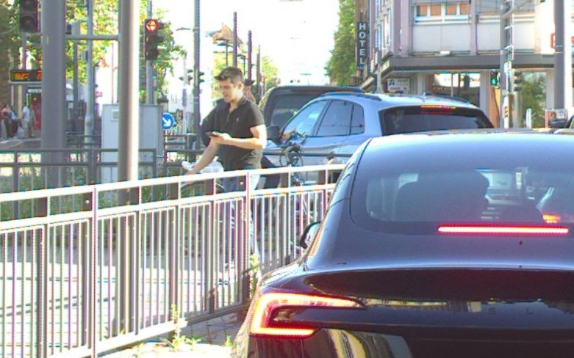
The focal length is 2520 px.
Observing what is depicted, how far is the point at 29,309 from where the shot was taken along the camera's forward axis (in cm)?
1182

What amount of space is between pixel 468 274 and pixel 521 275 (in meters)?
0.16

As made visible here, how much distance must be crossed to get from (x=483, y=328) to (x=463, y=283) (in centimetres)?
15

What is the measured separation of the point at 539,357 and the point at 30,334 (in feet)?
16.1

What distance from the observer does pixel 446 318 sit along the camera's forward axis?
7472 millimetres

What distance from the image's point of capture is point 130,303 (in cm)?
1338

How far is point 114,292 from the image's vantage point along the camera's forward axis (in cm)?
1293

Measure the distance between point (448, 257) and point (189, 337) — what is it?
7.12 m

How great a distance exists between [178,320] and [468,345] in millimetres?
6739

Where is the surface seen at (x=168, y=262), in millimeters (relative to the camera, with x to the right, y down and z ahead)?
(-649, 454, 13880)

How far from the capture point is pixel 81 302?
40.9ft

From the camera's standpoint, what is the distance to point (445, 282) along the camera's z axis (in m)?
7.45

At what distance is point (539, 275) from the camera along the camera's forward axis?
7433 mm

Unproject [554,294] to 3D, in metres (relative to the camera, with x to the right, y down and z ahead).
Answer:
(0.79, 0.34, 7.44)

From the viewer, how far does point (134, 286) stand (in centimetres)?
1351

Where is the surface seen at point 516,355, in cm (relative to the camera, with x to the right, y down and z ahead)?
(68, 52, 743)

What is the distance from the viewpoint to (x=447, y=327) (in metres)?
7.50
